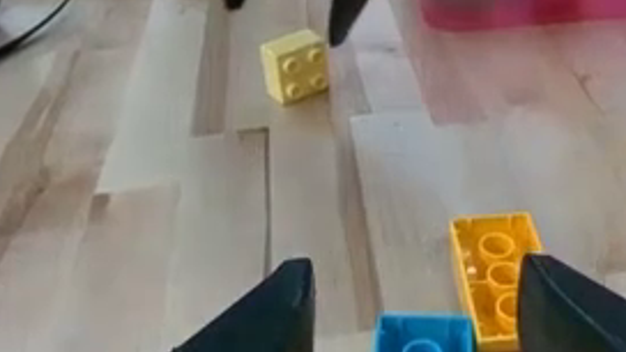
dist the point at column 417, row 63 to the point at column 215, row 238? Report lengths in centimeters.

Estimated: 18.2 cm.

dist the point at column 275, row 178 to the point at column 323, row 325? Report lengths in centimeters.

Estimated: 10.1 cm.

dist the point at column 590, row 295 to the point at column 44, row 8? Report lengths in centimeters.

Estimated: 56.0 cm.

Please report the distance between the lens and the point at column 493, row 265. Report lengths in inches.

Depth: 10.6 in.

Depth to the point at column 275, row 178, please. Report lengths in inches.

It's about 14.5 in away.

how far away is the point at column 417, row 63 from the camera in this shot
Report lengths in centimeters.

Looks like 44.8 cm.

